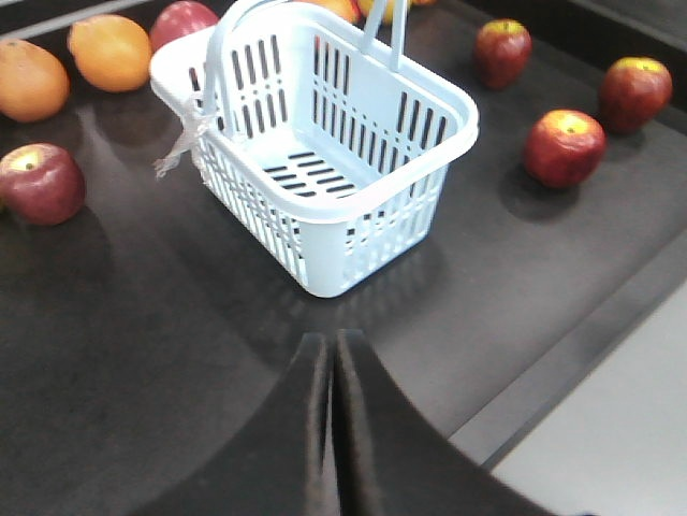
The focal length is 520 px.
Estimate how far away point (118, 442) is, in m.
0.409
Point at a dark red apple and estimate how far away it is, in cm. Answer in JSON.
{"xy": [183, 18], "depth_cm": 66.0}
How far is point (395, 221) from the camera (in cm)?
46.1
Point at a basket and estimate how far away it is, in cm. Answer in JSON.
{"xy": [320, 133], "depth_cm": 62.1}
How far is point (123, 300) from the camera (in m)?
0.495
